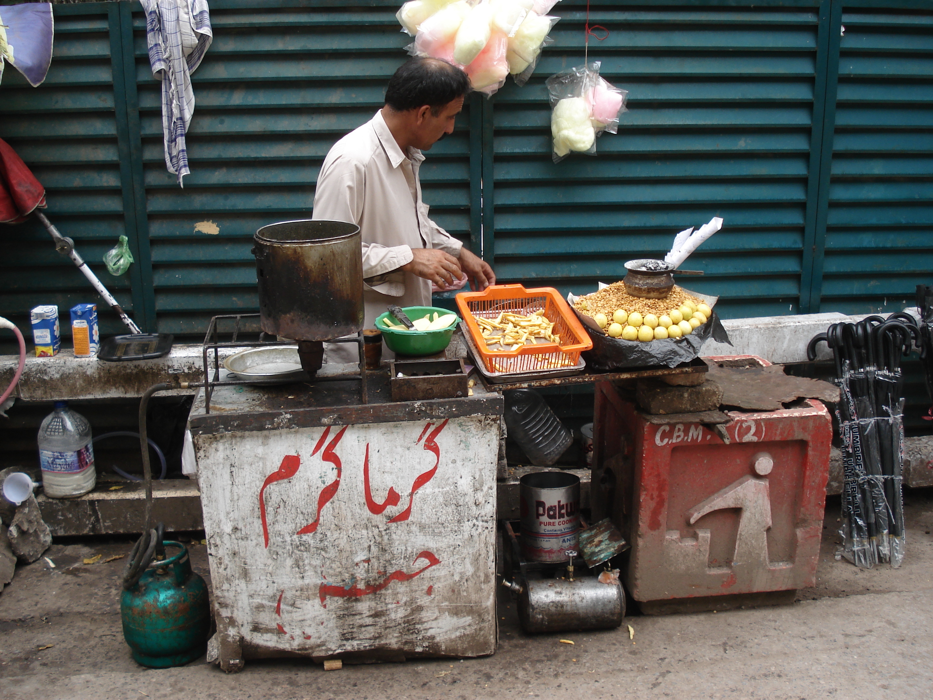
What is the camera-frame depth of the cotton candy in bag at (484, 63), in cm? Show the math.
Edge pixels: (507, 37), (471, 86)
Real span parallel to the image plane ≈ 32.7 cm
Apparent span = √((507 - 471)² + (86 - 37)²) = 61 px
Focal length ≈ 760 px
Distance from the camera = focal length · real span / apparent span = 760 · 32.7 / 61 = 407.4 cm
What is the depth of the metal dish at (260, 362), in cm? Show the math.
Edge pixels: (224, 366), (301, 363)
Real span parallel to the image plane ≈ 33.6 cm
Apparent span = √((301 - 224)² + (366 - 363)²) = 77 px
Distance from the camera = focal length · real span / apparent span = 760 · 33.6 / 77 = 331.6 cm
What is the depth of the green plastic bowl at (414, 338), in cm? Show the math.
Edge pixels: (374, 321), (461, 321)
Real span parallel to the image plane ≈ 36.1 cm
Apparent span = 461 - 374 = 87 px
Distance from the camera = focal length · real span / apparent span = 760 · 36.1 / 87 = 315.4 cm
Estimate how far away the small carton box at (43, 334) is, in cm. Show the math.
Edge pixels: (43, 305), (47, 356)
Real span parallel to the image plane ≈ 29.2 cm
Apparent span = √((47 - 43)² + (356 - 305)²) = 51 px
Distance from the camera = focal length · real span / apparent span = 760 · 29.2 / 51 = 435.1 cm
